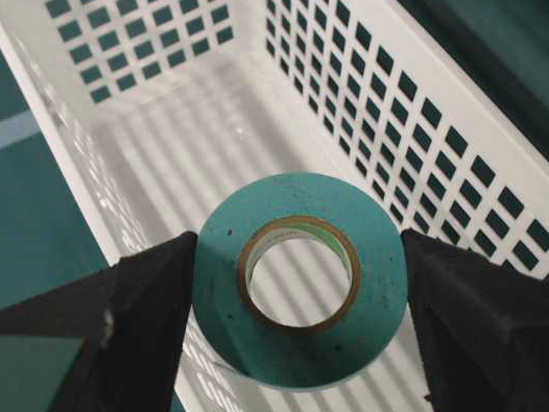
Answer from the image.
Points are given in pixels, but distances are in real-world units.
Quick check: how far is the spot at pixel (x=310, y=380) from the spot at pixel (x=151, y=3)?
26.0 cm
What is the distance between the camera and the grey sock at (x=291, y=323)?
No grey sock in this image
how far apart the teal tape roll at (x=301, y=280) and the spot at pixel (x=72, y=136)
12.9 cm
Compute the depth of the spot at pixel (x=288, y=64) in camera coordinates.
37.0 cm
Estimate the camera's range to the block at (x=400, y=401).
Not in this picture
At what distance from the camera does the white basket at (x=457, y=146) appear?
26.7 cm
